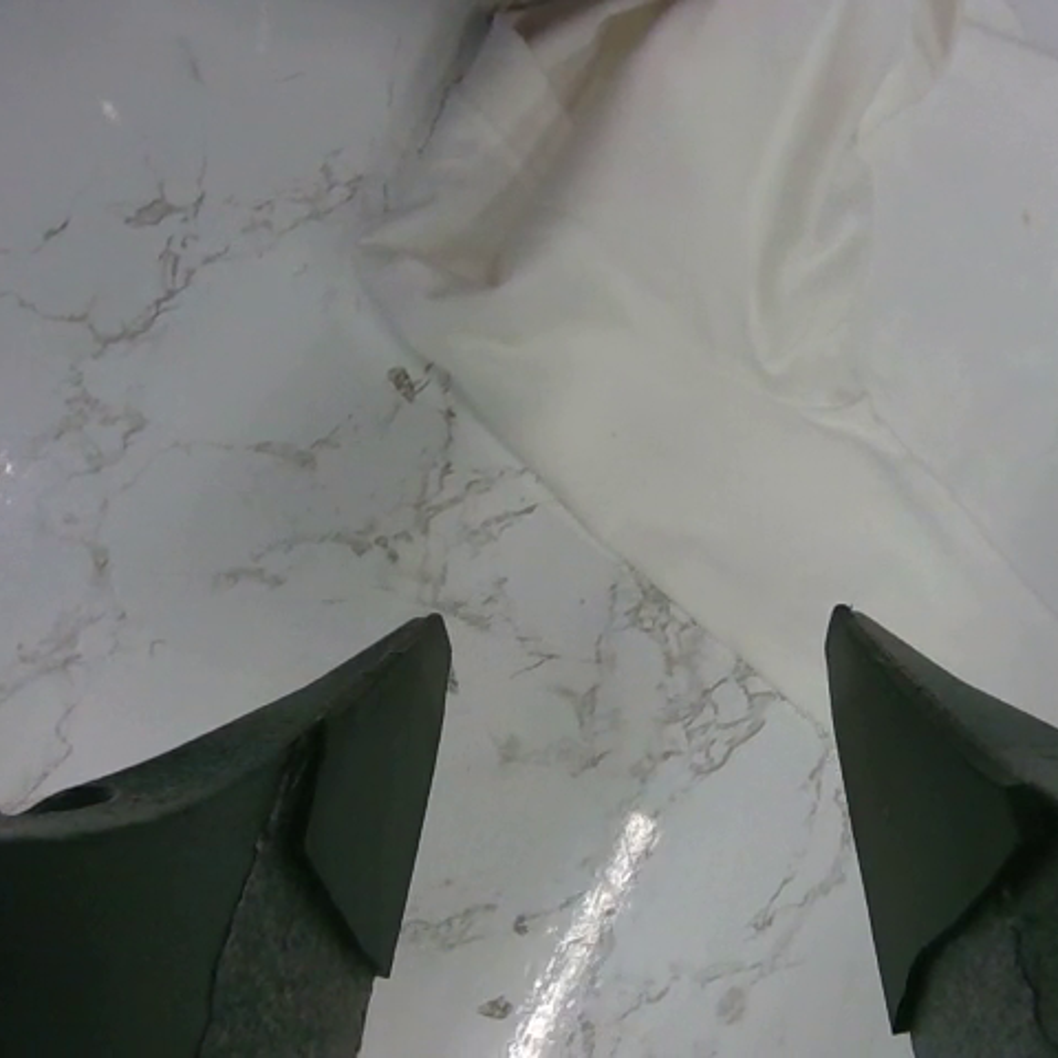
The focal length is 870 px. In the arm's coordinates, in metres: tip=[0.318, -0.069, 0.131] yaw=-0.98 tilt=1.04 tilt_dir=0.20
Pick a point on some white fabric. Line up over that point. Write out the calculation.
White fabric: at (854, 325)
Going straight down, the gripper lands at: (417, 616)
Offset right in the picture ≈ 0.168 m
Offset up in the picture ≈ 0.107 m
Picture right, in the arm's axes = (cos(yaw), sin(yaw)) = (cos(-0.98), sin(-0.98)) = (0.557, -0.830)
Picture up, in the arm's axes = (-sin(yaw), cos(yaw)) = (0.830, 0.557)
Move = offset right · picture right + offset up · picture up = 0.168 · (0.557, -0.830) + 0.107 · (0.830, 0.557) = (0.182, -0.080) m
Goal = tip + move = (0.318, -0.069) + (0.182, -0.080) = (0.500, -0.149) m
Length of the move = √(0.182² + (-0.080)²) = 0.199 m
Already lined up (within 0.02 m)? 0.199 ≥ 0.02, so no
